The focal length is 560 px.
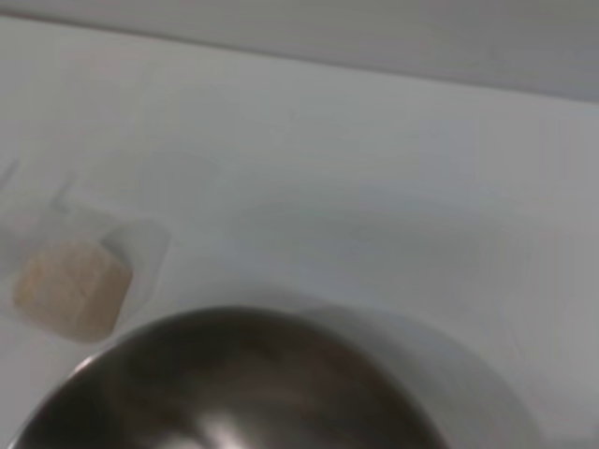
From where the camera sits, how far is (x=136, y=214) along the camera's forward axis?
1.355 ft

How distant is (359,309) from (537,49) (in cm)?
20.6

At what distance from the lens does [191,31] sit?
0.469m

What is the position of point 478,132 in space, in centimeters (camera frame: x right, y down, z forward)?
(12.0, -6.5, 39.7)

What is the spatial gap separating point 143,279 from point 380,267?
160mm

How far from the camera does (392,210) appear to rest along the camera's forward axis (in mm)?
379

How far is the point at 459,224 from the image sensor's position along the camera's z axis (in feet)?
1.202

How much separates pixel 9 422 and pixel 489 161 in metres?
0.349

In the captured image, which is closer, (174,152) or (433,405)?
(433,405)

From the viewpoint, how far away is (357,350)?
326 millimetres

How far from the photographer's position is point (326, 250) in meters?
0.374

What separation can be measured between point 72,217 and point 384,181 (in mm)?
230

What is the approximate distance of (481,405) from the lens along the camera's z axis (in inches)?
12.38

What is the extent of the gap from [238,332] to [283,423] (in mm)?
57

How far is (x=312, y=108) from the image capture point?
43.3 centimetres

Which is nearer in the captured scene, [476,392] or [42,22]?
[476,392]

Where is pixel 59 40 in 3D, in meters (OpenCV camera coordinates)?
(-0.223, -0.168, 0.519)

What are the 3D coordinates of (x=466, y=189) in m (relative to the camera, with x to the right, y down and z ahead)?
(0.107, -0.024, 0.378)

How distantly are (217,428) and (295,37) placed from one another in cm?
28.5

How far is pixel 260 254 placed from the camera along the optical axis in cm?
38.0
